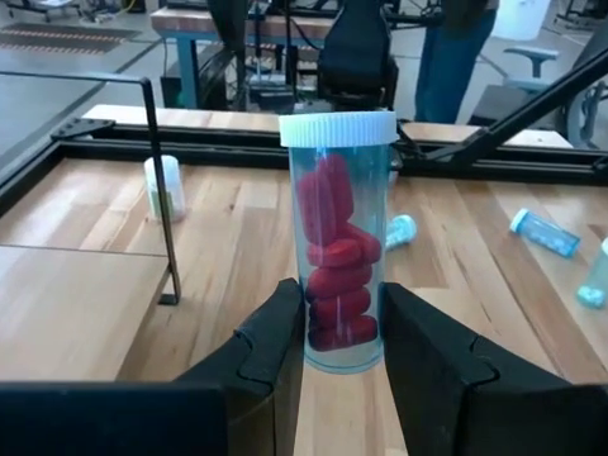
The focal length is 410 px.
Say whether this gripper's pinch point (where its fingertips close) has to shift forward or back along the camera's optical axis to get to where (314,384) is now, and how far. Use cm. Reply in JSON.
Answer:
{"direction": "forward", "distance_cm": 17.1}

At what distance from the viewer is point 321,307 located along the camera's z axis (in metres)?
0.096

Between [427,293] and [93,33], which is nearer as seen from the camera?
[427,293]

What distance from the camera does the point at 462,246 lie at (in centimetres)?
41.1

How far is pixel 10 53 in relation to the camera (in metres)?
3.554

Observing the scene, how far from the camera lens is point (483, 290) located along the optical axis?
0.360 metres

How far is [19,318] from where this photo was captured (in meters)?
0.259

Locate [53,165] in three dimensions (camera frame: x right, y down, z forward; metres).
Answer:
(-0.306, -0.077, 0.505)

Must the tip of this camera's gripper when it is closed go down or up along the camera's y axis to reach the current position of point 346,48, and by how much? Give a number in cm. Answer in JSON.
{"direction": "up", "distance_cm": 20.8}

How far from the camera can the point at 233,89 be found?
8.060 feet

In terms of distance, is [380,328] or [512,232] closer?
[380,328]

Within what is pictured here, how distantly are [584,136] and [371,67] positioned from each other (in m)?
1.766

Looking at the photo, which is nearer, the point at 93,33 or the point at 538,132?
the point at 538,132

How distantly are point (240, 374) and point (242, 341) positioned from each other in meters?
0.012

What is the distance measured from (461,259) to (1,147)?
2742 millimetres

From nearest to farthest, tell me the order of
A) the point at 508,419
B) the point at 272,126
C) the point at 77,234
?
the point at 508,419 < the point at 77,234 < the point at 272,126

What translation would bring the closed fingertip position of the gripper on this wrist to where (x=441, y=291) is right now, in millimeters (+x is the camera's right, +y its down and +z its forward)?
(109, 36, 248)

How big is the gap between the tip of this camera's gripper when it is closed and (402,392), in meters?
0.028

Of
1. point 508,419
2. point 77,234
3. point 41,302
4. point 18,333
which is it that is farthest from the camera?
point 77,234

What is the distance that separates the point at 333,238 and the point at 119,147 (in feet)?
1.648

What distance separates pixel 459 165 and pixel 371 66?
0.575 ft

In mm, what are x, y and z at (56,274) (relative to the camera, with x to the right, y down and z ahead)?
(-175, 33, 292)

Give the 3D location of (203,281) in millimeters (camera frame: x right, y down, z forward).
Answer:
(-87, 47, 357)

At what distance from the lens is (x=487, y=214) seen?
46.1cm

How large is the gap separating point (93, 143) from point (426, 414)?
1.812 ft

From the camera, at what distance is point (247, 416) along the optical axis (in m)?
0.041

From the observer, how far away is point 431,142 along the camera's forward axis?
562 millimetres
